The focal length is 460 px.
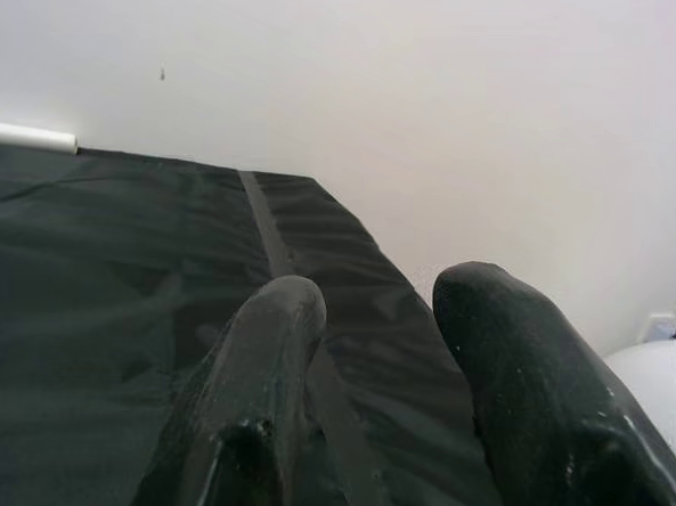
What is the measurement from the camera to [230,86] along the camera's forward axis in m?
0.536

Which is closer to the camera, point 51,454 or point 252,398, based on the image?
point 252,398

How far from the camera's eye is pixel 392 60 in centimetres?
57.2

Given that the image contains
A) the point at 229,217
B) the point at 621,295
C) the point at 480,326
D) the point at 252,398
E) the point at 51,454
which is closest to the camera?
the point at 252,398

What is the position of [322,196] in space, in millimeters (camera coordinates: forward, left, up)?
(588, 21, 73)

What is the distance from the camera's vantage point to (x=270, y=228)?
1.451 feet

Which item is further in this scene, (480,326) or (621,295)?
(621,295)

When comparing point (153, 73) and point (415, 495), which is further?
point (153, 73)

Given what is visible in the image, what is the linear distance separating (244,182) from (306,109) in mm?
118

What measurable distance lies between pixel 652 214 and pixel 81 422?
3.066ft

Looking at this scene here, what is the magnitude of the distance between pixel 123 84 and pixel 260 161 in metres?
0.174

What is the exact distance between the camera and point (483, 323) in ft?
0.261

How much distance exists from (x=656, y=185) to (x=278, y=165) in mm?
672

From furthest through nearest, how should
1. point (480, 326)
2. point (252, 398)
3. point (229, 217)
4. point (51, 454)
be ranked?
1. point (229, 217)
2. point (51, 454)
3. point (480, 326)
4. point (252, 398)

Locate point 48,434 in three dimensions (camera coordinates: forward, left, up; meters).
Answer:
(0.168, 0.104, -0.066)

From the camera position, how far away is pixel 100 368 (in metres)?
0.206

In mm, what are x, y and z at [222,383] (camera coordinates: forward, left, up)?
(62, 15, -17)

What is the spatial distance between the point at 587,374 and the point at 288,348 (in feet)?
0.135

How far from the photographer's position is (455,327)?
0.305 feet

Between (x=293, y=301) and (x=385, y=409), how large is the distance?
155 mm

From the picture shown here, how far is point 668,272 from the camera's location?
877 mm

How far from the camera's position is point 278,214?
0.490 m

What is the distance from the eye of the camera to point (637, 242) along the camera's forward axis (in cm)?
83.3
